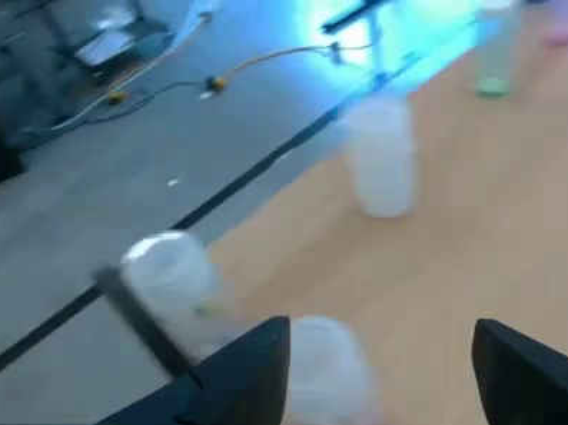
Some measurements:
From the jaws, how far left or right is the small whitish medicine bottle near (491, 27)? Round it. It's 3 inches right.
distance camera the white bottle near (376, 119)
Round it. Estimated at 9 inches.
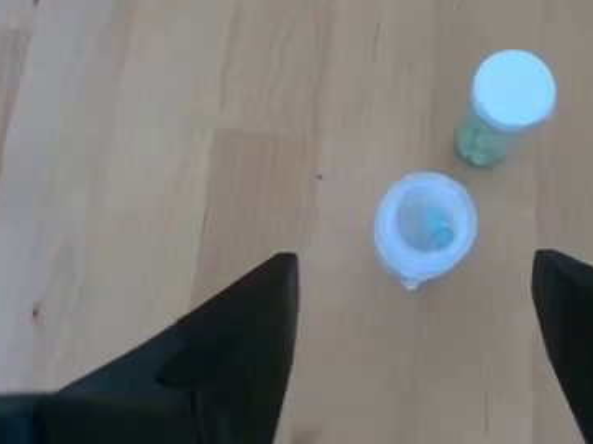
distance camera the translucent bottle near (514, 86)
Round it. Estimated at 7 inches.
